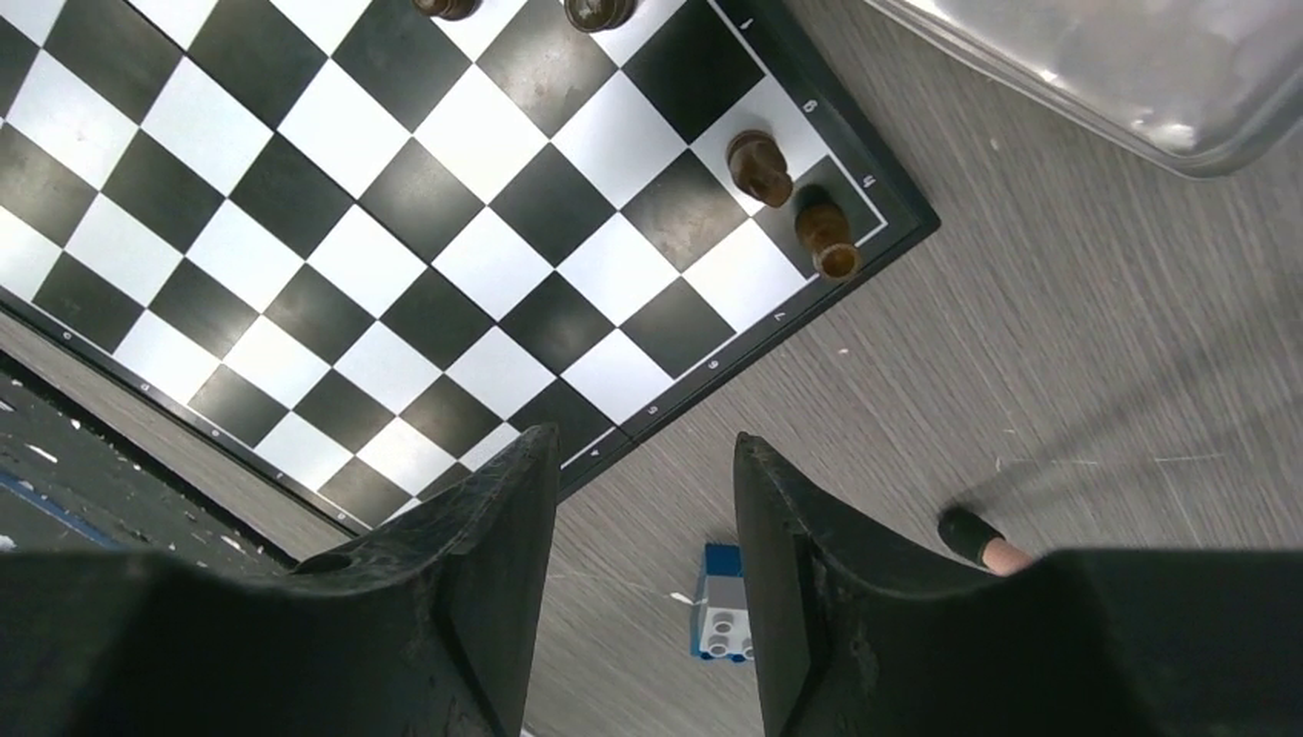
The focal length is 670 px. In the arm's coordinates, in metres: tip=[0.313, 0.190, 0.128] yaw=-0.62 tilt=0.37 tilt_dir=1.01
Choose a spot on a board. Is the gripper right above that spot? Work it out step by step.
Board: at (381, 226)
Where the gripper would land: (653, 277)
Error right in the image: about -0.095 m
Error up in the image: about 0.018 m
Image right, in the arm's axes = (cos(yaw), sin(yaw)) = (cos(-0.62), sin(-0.62)) = (0.814, -0.581)
Image up, in the arm's axes = (-sin(yaw), cos(yaw)) = (0.581, 0.814)
Move = error right * image right + error up * image up = -0.095 * (0.814, -0.581) + 0.018 * (0.581, 0.814) = (-0.067, 0.070) m
New position = tip + move = (0.313, 0.190) + (-0.067, 0.070) = (0.246, 0.260) m
Distance to move = sqrt((-0.067)^2 + 0.070^2) = 0.097 m
Lined up (within 0.02 m)? 0.097 >= 0.02, so no
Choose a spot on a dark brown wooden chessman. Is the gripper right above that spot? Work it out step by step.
Dark brown wooden chessman: at (758, 165)
Where the gripper would land: (653, 277)
Error right in the image: about 0.029 m
Error up in the image: about 0.047 m
Image right, in the arm's axes = (cos(yaw), sin(yaw)) = (cos(-0.62), sin(-0.62)) = (0.814, -0.581)
Image up, in the arm's axes = (-sin(yaw), cos(yaw)) = (0.581, 0.814)
Move = error right * image right + error up * image up = 0.029 * (0.814, -0.581) + 0.047 * (0.581, 0.814) = (0.051, 0.021) m
New position = tip + move = (0.313, 0.190) + (0.051, 0.021) = (0.364, 0.211) m
Distance to move = sqrt(0.051^2 + 0.021^2) = 0.055 m
Lined up (within 0.02 m)? 0.055 >= 0.02, so no
